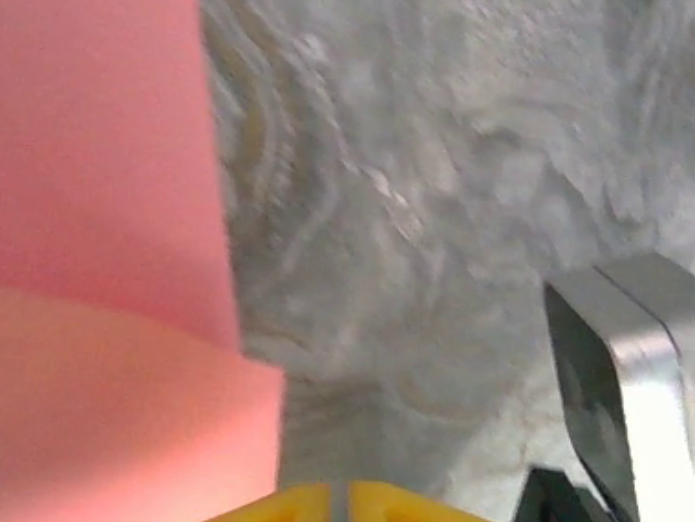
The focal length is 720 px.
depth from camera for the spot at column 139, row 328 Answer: Approx. 114 millimeters
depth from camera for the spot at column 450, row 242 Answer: Approx. 175 millimeters
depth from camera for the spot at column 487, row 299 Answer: Approx. 195 millimeters
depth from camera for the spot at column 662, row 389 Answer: Approx. 109 millimeters
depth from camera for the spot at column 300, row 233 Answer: Approx. 137 millimeters
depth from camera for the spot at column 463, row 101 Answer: Approx. 164 millimeters
